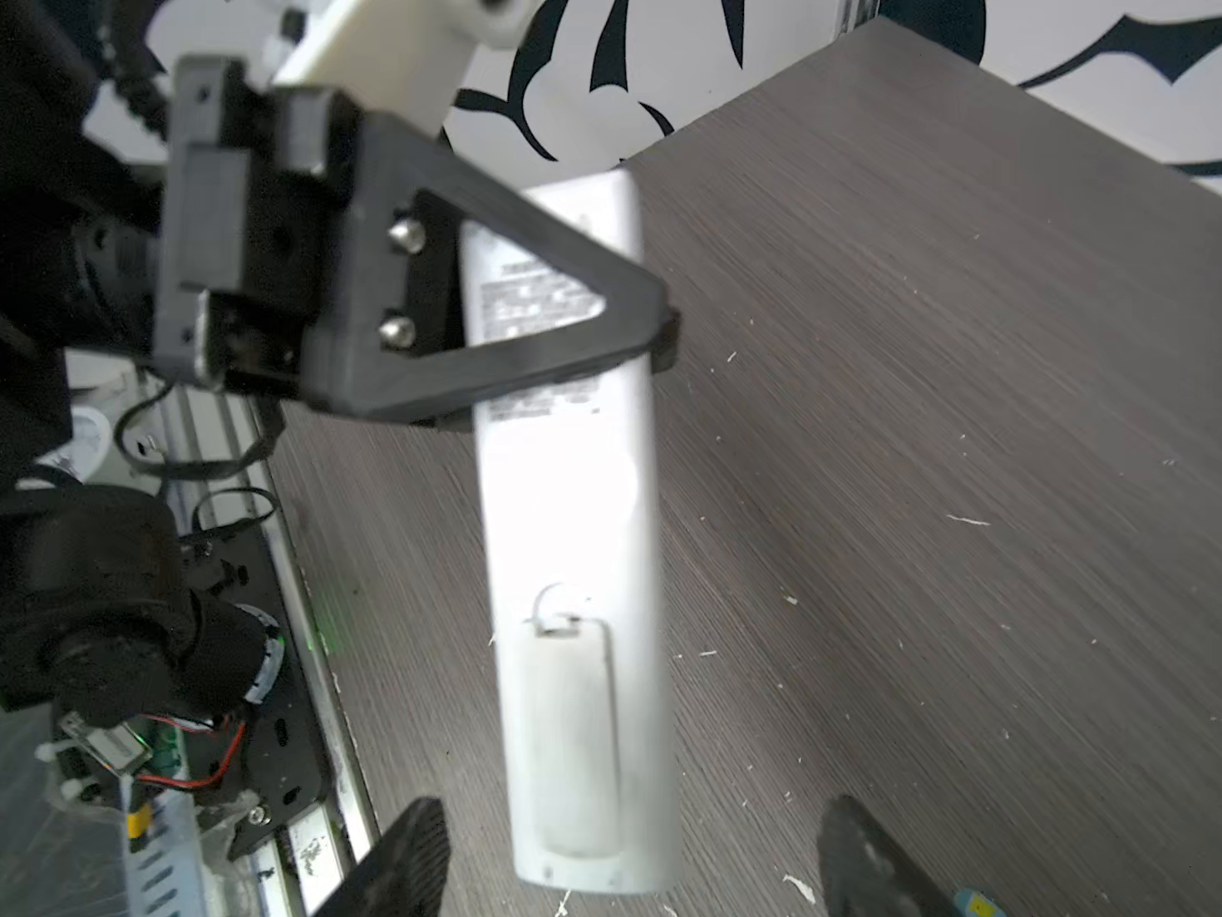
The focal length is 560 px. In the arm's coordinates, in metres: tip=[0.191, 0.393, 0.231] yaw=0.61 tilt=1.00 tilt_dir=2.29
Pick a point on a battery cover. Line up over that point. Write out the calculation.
Battery cover: at (569, 742)
Going straight down, the gripper lands at: (666, 830)
Gap right in the picture ≈ -0.024 m
Gap up in the picture ≈ 0.019 m
Picture right, in the arm's axes = (cos(yaw), sin(yaw)) = (cos(0.61), sin(0.61)) = (0.820, 0.573)
Picture up, in the arm's axes = (-sin(yaw), cos(yaw)) = (-0.573, 0.820)
Move = gap right × picture right + gap up × picture up = -0.024 × (0.820, 0.573) + 0.019 × (-0.573, 0.820) = (-0.031, 0.002) m
Target = tip + move = (0.191, 0.393) + (-0.031, 0.002) = (0.160, 0.395) m
Length of the move = √((-0.031)² + 0.002²) = 0.031 m
Lined up before the move (within 0.02 m)? 0.031 ≥ 0.02, so no
